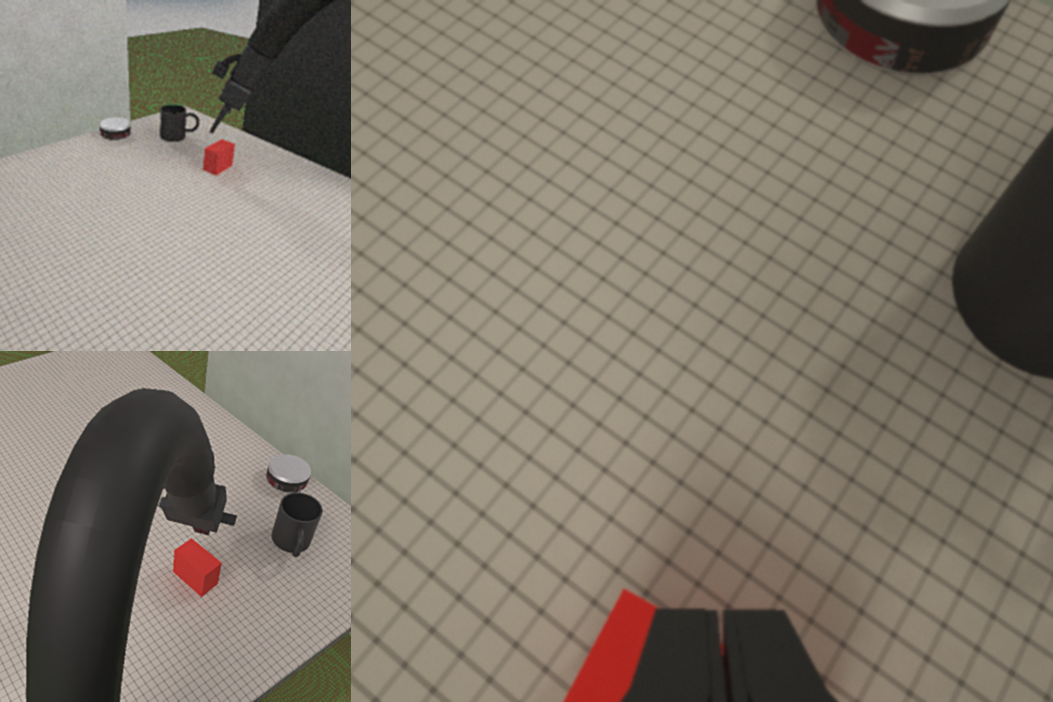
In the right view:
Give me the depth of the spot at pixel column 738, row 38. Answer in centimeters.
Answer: 31.5
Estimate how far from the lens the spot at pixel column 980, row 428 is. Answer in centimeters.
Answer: 24.2
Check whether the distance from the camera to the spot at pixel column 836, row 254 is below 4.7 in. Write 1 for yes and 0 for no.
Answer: 0
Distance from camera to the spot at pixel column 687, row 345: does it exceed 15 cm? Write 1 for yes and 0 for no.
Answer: 1
